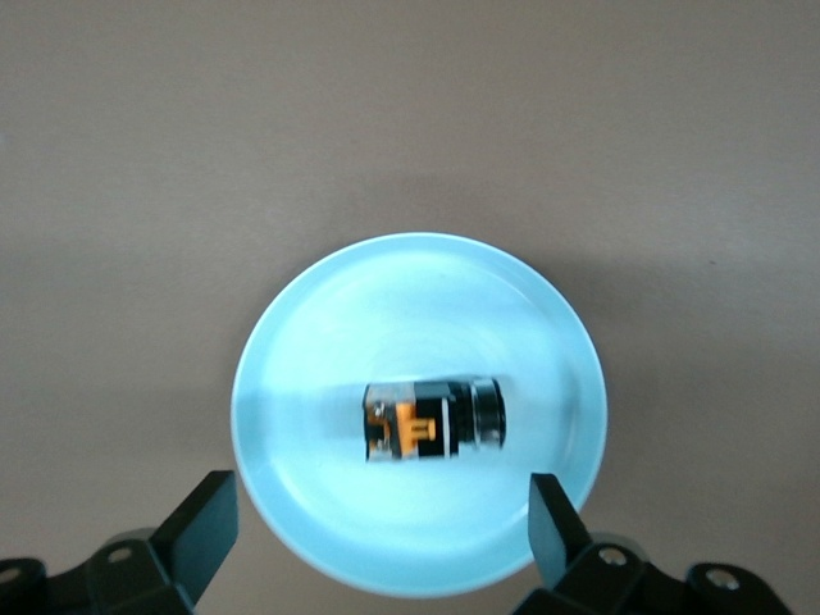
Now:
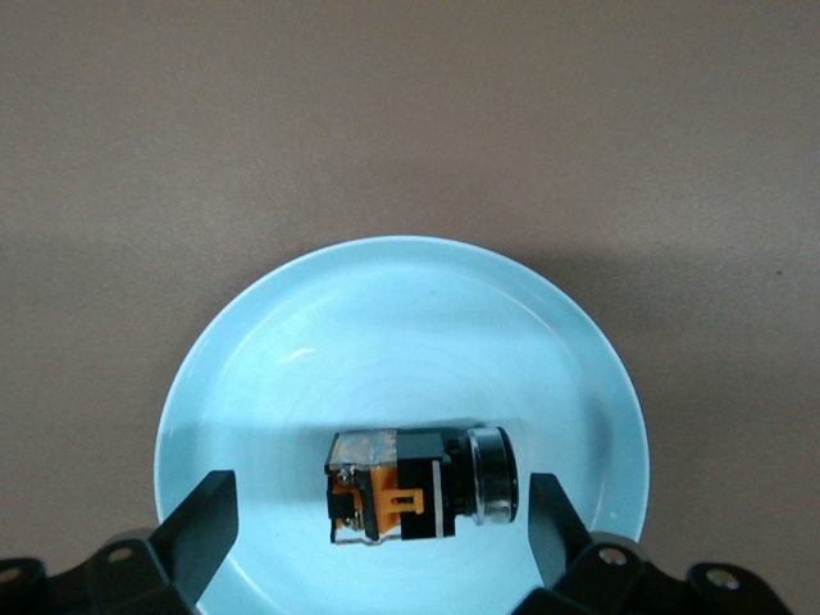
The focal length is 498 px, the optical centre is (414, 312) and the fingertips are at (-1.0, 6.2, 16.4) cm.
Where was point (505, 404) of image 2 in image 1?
[498, 363]
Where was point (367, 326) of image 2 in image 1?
[391, 302]
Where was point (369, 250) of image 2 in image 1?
[393, 244]
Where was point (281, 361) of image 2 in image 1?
[324, 331]
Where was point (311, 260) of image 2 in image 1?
[349, 252]
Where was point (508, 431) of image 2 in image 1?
[499, 381]
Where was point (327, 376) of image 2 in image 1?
[360, 341]
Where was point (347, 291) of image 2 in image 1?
[376, 276]
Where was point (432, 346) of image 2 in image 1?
[442, 318]
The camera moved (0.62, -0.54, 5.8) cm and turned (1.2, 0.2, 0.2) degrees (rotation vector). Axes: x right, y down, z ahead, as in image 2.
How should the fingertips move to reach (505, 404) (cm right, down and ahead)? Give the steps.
In image 1: (498, 363)
Lens distortion: small
With the camera's turn undone = (498, 363) rotated by (-1.2, -0.2, -0.2) degrees = (497, 373)
Parallax in y = 373 − 404 = -31 px
Pixels from centre = 373 − 312 = 61 px
Depth = (focal length × move down − pixels from centre × move ahead) / parallax = (498 × (-0.54) − 61 × 5.8) / (-31) = (-268.92 − 353.8) / (-31) = -622.72 / (-31) = 20.1 cm
Right of the camera = (x − centre x) × depth / focal length = (505 − 414) × 20.1 / 498 = 3.7 cm
Down from the camera = (y − centre y) × depth / focal length = (404 − 312) × 20.1 / 498 = 3.7 cm
Offset = (right, down, depth) − fingertips = (3.7, 3.7, 20.1) − (-1.0, 6.2, 16.4) = (4.7, -2.5, 3.7) cm
Between the fingers? no
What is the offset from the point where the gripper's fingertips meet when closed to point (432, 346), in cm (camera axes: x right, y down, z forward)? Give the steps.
In image 1: (442, 318)
Lens distortion: small
With the camera's turn undone = (442, 318) rotated by (-1.2, -0.2, -0.2) degrees = (440, 328)
Parallax in y = 328 − 346 = -18 px
Pixels from centre = 328 − 312 = 16 px
Depth = (focal length × move down − pixels from centre × move ahead) / parallax = (498 × (-0.54) − 16 × 5.8) / (-18) = (-268.92 − 92.8) / (-18) = -361.72 / (-18) = 20.1 cm
Right of the camera = (x − centre x) × depth / focal length = (432 − 414) × 20.1 / 498 = 0.7 cm
Down from the camera = (y − centre y) × depth / focal length = (346 − 312) × 20.1 / 498 = 1.4 cm
Offset = (right, down, depth) − fingertips = (0.7, 1.4, 20.1) − (-1.0, 6.2, 16.4) = (1.7, -4.8, 3.7) cm
Between the fingers? no
